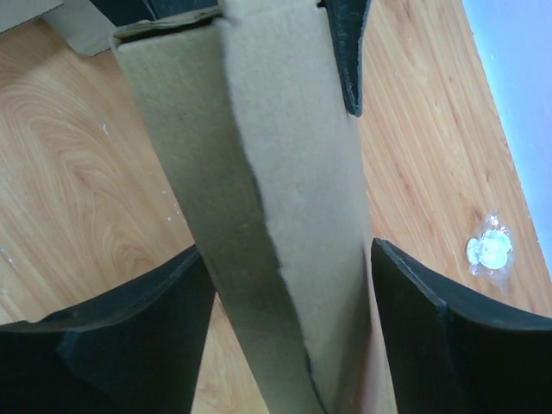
Camera distance of point (521, 289)? No need to be exact. Tell me briefly.
Maybe 55 cm.
Could you estimate how far point (449, 29) is from the camera? No need to be exact. Tell me briefly.
47 cm from the camera.
When you look at this photo, can you tell me which of the two, point (208, 287) or point (72, 238), is positioned farther away from the camera that took it? Tell me briefly.
Probably point (72, 238).
Is the distance from the camera to point (500, 297) smaller than the distance from the camera to point (528, 186)?
yes
What distance separates point (54, 127) from the camera? No need to be exact. Tell me briefly.
Somewhere near 22 cm.
How far do you reckon point (449, 29) is from point (528, 186)? No need to be exact. Answer in a sentence.
The distance is about 30 cm.
